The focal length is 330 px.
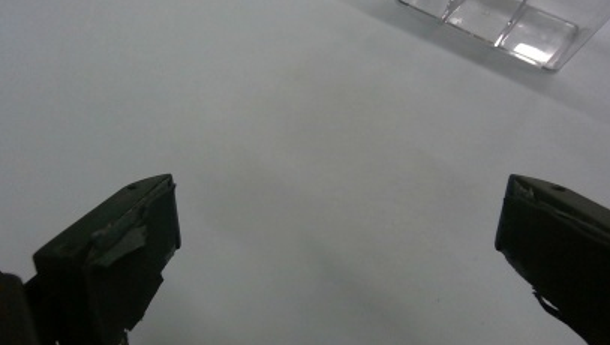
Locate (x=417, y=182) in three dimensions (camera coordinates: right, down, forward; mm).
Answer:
(63, 5, 183)

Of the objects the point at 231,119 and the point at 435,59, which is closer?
the point at 231,119

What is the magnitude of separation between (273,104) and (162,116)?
7.1 centimetres

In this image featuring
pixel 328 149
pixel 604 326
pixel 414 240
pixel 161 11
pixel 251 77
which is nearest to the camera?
pixel 604 326

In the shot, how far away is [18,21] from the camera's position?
25.1cm

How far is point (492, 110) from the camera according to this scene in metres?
0.20

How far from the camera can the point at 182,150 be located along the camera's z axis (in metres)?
0.20

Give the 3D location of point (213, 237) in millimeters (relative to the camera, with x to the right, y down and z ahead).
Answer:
(-48, 34, 170)

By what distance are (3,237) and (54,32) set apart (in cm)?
16.2

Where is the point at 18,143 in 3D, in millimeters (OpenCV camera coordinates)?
(-178, -18, 201)

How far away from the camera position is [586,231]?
0.06 m

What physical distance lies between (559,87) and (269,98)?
0.19 meters

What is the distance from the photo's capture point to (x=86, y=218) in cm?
6.7

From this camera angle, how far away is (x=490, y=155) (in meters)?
0.19

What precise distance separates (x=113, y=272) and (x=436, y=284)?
0.14m

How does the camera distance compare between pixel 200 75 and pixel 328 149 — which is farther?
pixel 200 75

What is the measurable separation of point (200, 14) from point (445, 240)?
0.773 ft

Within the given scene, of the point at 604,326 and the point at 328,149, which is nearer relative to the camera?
the point at 604,326

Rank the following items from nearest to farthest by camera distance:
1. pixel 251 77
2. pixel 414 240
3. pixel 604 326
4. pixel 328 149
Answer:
1. pixel 604 326
2. pixel 414 240
3. pixel 328 149
4. pixel 251 77

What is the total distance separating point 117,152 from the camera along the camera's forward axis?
0.644ft

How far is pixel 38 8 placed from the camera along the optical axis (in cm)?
25.8

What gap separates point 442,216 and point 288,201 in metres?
0.08

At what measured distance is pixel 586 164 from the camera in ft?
0.61
